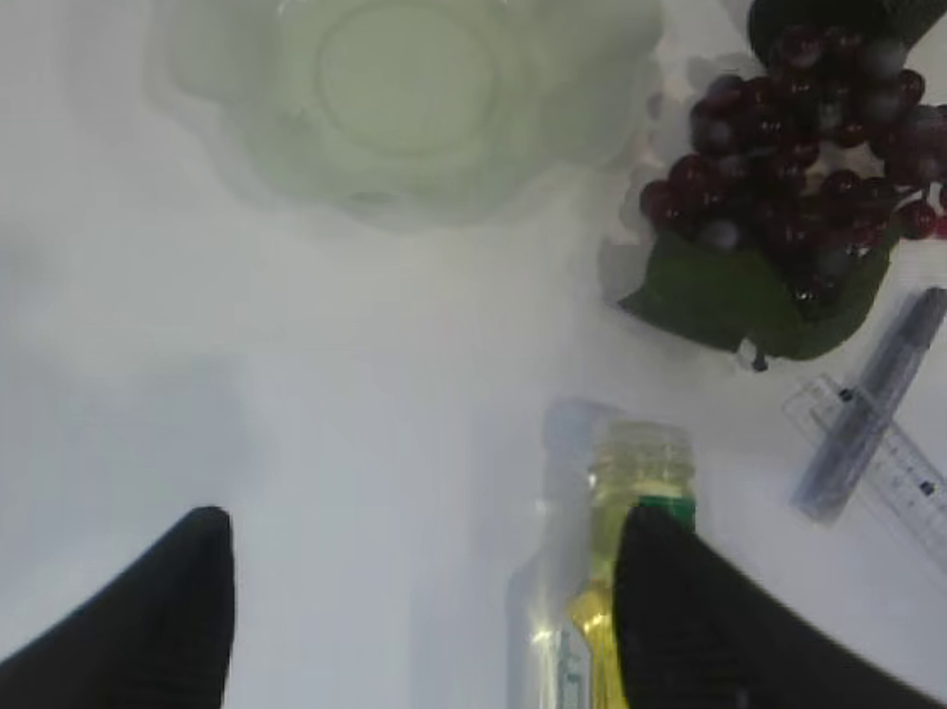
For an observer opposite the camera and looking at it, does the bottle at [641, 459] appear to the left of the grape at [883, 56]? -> no
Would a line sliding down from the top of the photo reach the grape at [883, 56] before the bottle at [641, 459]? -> yes
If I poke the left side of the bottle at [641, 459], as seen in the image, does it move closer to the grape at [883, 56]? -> yes
